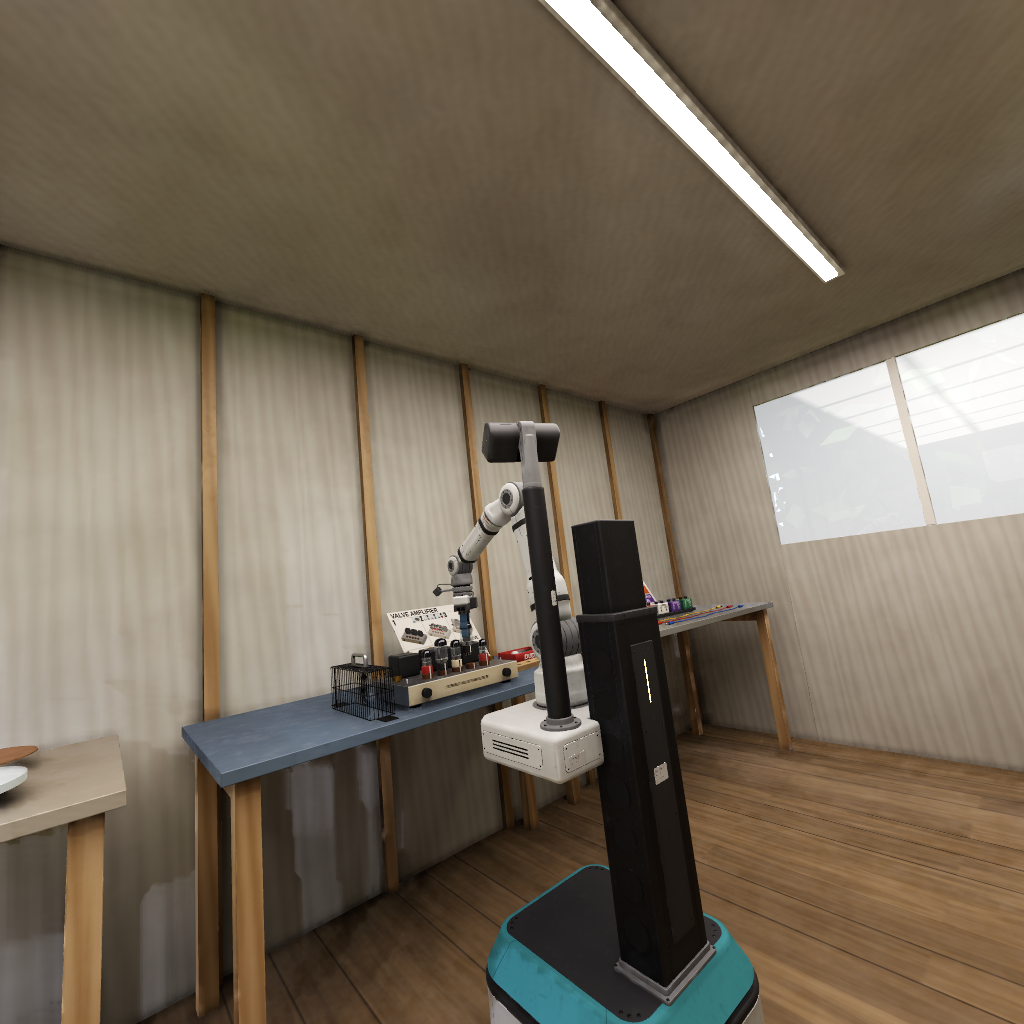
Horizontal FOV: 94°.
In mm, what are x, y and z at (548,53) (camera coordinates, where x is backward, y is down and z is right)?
(-1081, -1041, 83)

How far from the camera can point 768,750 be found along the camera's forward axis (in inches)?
106.30

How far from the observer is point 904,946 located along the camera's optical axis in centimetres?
128.3

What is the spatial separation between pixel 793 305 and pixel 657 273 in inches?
33.19

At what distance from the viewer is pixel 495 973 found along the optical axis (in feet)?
3.552

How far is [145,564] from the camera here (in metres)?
1.510

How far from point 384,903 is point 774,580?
8.597 feet

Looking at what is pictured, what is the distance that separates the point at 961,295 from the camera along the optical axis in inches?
91.76

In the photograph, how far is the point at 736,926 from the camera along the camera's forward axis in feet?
4.656

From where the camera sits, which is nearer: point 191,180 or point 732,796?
point 191,180

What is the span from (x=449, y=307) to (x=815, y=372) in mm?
2204

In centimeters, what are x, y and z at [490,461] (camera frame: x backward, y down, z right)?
(-113.7, -12.1, -5.1)

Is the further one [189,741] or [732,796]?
[732,796]

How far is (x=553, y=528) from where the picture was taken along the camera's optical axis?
8.968 feet

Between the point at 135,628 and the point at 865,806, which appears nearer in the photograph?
the point at 135,628

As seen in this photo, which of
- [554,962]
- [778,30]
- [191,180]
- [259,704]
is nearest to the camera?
[554,962]

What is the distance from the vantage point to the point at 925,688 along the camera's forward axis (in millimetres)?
2404

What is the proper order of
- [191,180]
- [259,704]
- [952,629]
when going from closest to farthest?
[191,180] < [259,704] < [952,629]

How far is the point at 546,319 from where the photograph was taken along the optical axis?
2.168 m

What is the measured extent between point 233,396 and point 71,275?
557 millimetres

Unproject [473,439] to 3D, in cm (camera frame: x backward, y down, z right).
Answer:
(-243.7, -37.1, -19.7)

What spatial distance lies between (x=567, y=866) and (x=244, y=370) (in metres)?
2.252

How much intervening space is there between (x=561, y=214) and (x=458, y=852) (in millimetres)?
2468
